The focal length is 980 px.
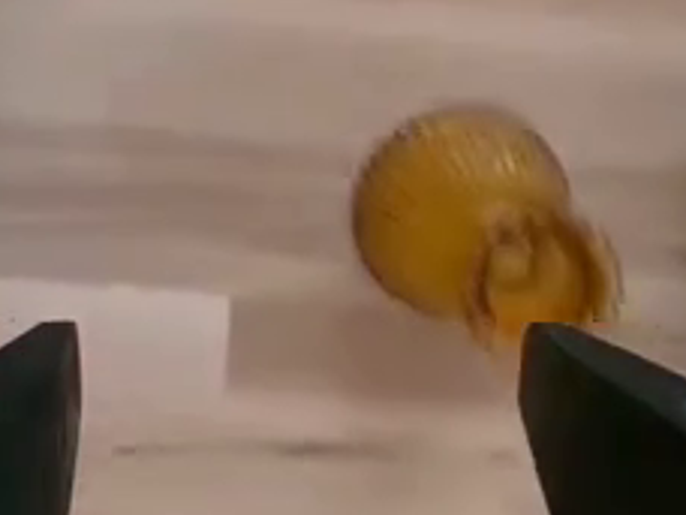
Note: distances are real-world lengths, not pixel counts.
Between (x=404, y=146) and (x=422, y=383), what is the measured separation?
3.28 inches

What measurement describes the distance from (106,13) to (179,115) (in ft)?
0.132

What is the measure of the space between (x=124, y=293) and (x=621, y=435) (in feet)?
0.837

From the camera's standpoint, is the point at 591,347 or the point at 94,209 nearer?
the point at 591,347

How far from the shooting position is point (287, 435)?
0.343m

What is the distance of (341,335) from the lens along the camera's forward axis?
0.337 meters

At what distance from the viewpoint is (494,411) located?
350 mm

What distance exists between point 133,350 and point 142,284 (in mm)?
24

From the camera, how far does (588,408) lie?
9.4 centimetres

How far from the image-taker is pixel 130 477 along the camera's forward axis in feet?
1.117

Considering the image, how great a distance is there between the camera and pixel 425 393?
0.346 meters

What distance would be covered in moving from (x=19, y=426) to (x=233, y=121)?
0.243 m

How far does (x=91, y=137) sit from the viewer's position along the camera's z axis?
311 millimetres

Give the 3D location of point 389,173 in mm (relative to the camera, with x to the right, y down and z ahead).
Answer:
(14, -28, 320)

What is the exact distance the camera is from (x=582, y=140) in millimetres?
331

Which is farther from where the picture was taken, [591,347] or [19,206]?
[19,206]

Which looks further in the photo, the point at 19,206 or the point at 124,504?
the point at 124,504

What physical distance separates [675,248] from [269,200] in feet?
0.452

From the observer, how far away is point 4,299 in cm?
32.0

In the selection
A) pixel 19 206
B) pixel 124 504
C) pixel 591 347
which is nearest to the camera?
pixel 591 347

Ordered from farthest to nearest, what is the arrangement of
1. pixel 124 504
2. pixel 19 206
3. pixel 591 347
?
pixel 124 504 > pixel 19 206 > pixel 591 347

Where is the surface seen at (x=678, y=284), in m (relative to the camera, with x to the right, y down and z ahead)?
(0.112, 0.008, 0.347)

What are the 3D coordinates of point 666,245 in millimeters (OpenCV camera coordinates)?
(107, -5, 343)
